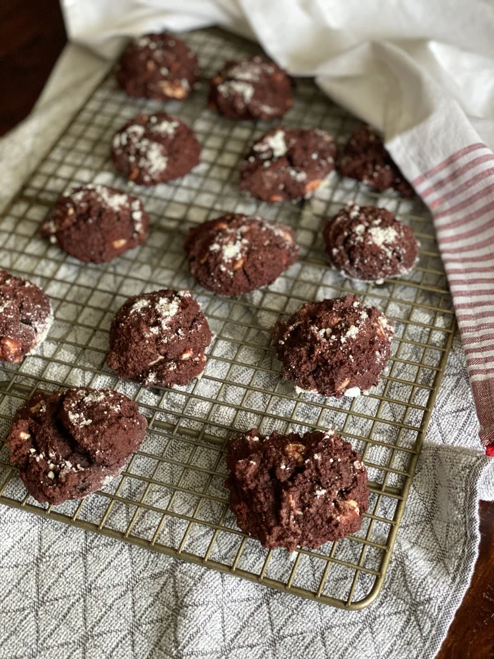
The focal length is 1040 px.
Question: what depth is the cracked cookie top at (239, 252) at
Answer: 0.543 metres

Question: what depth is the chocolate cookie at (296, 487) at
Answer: 0.459 metres

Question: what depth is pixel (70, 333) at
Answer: 0.544 metres

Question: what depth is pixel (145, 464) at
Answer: 0.497 metres

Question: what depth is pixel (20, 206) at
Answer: 0.609 metres

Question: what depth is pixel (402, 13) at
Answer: 0.604 metres

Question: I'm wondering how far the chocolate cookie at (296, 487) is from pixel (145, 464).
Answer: 0.080 metres

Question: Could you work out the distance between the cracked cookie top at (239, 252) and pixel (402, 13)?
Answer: 0.182 metres

